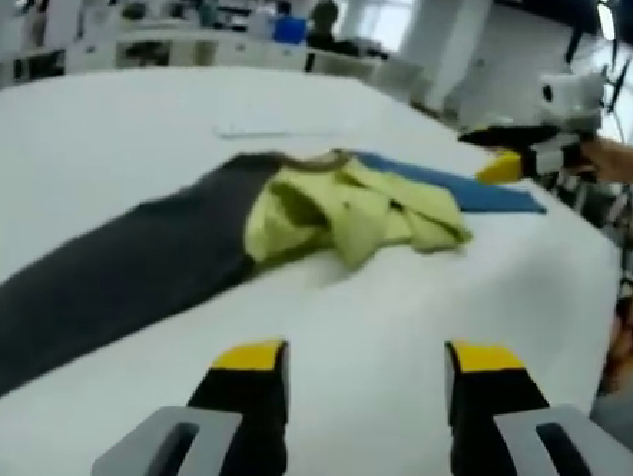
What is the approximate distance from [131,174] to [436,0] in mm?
4940

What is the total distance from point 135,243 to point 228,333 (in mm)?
121

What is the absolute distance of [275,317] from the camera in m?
0.22

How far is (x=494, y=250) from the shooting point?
1.141 feet

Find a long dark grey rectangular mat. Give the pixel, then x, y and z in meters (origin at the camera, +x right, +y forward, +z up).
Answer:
(109,273), at (-0.169, 0.204, -0.031)

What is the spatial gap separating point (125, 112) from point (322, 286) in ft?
1.61

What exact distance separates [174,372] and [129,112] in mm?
491

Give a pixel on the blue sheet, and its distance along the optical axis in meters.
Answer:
(466,187), 0.487 meters

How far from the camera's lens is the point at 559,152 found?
0.792 ft

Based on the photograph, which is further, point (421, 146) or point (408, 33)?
point (408, 33)

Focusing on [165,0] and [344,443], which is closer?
[344,443]

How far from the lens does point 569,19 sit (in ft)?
7.83

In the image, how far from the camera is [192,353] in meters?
0.18

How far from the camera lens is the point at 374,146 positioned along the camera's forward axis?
1.777 ft

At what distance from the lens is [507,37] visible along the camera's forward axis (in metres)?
3.28

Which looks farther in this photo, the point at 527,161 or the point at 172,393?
the point at 527,161

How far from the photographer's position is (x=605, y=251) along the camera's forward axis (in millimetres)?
443

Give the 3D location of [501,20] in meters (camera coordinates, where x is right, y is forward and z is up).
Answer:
(2.817, 3.247, 3.456)

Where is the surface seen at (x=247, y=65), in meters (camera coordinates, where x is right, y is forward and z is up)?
(-0.578, 2.030, 1.293)
